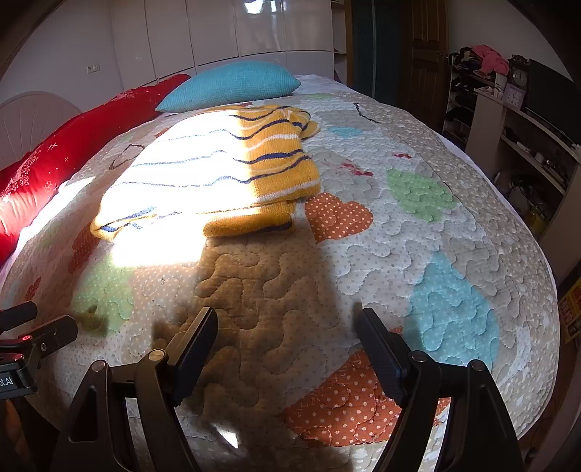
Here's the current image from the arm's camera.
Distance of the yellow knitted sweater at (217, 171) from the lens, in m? about 0.167 m
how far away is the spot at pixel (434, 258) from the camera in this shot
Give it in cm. about 14.1 cm
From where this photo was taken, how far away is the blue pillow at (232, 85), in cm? about 48.8 cm
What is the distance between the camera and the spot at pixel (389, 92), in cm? about 232.0 cm
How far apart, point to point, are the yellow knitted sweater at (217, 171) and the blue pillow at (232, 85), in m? about 0.519 m
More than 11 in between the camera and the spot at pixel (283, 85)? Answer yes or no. yes
